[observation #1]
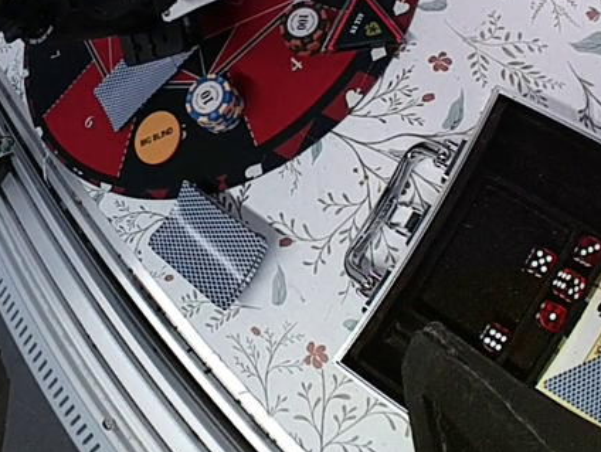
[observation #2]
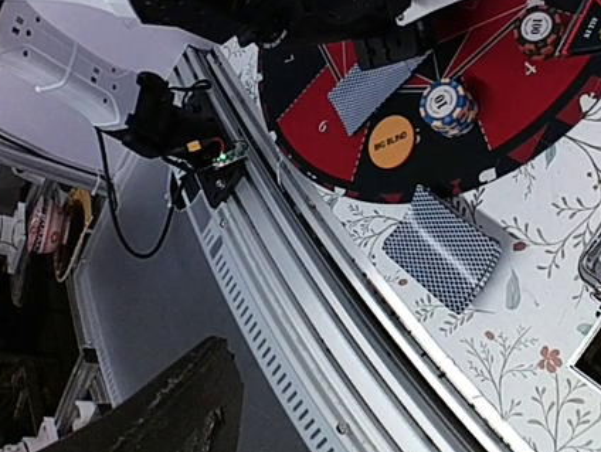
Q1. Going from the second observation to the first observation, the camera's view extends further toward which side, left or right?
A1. right

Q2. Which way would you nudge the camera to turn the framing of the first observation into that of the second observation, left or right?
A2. left

